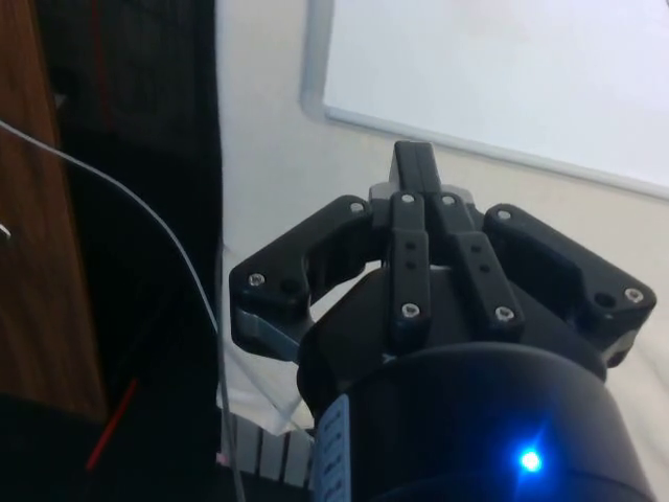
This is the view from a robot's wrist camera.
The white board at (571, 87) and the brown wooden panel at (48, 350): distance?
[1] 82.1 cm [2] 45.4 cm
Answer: 1
